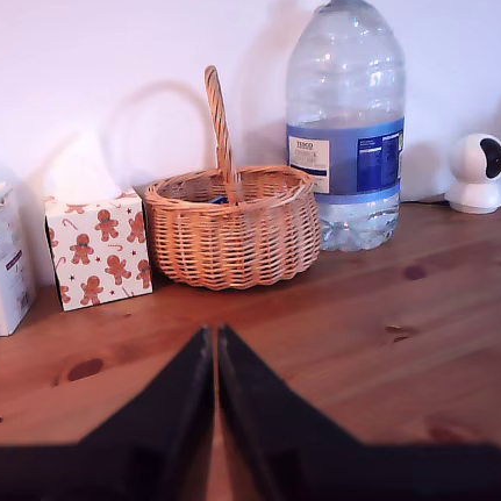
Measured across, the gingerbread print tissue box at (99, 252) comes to 0.109m.
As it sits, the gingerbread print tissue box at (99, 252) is 0.124m tall.
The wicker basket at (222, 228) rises 0.130m from the table.
